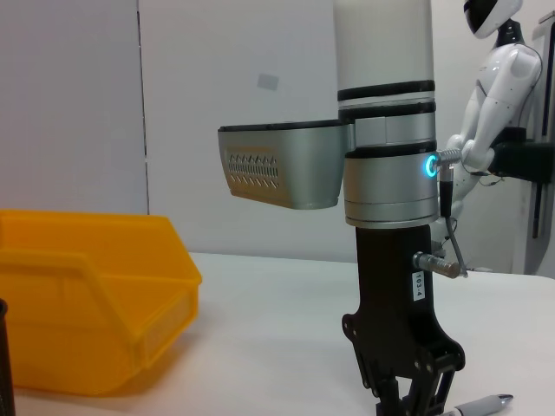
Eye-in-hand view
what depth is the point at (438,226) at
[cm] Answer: approximately 205.3 cm
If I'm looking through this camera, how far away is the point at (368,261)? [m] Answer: approximately 0.320 m
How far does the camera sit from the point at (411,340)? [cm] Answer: approximately 30.8 cm
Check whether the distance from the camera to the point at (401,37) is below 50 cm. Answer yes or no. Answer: yes
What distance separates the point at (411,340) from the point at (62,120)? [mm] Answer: approximately 523 mm
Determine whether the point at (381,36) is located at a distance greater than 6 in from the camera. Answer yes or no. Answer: yes
